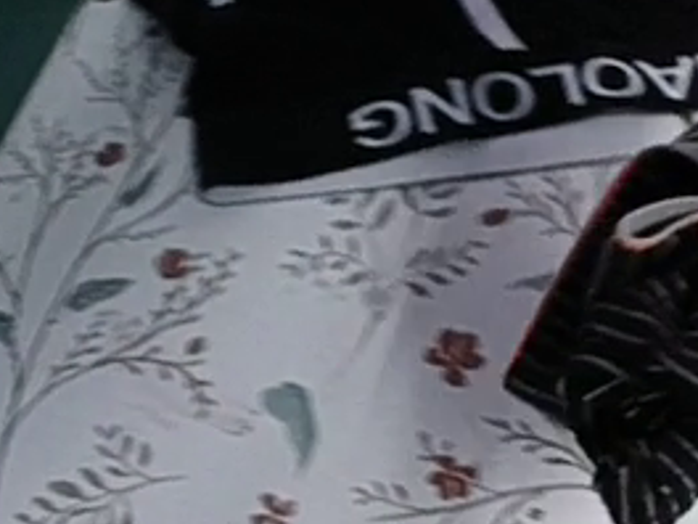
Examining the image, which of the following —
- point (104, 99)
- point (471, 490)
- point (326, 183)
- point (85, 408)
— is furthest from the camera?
point (104, 99)

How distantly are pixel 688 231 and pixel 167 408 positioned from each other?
0.519 feet

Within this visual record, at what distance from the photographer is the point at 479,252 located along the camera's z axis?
0.273 metres

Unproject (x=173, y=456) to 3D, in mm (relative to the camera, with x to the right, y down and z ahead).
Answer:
(-50, 56, 251)

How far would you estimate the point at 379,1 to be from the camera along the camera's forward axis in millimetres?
319

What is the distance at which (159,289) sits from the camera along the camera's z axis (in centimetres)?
27.8

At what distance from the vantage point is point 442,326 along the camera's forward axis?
26.2 cm

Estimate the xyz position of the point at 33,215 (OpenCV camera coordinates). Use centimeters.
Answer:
(-10.9, -1.6, 29.8)

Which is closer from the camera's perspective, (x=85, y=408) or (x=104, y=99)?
(x=85, y=408)

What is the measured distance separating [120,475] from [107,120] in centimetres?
13.2

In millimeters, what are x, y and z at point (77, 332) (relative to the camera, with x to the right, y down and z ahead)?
(-85, 22, 274)

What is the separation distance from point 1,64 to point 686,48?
241 millimetres

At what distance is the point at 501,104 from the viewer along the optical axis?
29.2cm

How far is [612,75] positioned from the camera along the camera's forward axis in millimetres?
291

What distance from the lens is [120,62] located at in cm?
32.8

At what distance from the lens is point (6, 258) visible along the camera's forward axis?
29.0cm

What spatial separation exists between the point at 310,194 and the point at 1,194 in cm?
11.2

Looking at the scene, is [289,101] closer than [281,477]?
No

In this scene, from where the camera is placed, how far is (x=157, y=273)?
0.281m

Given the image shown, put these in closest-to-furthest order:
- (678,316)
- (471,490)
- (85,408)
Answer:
(678,316) → (471,490) → (85,408)

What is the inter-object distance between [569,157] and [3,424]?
0.650 feet

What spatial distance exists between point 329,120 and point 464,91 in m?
0.046

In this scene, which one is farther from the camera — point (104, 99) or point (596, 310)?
point (104, 99)
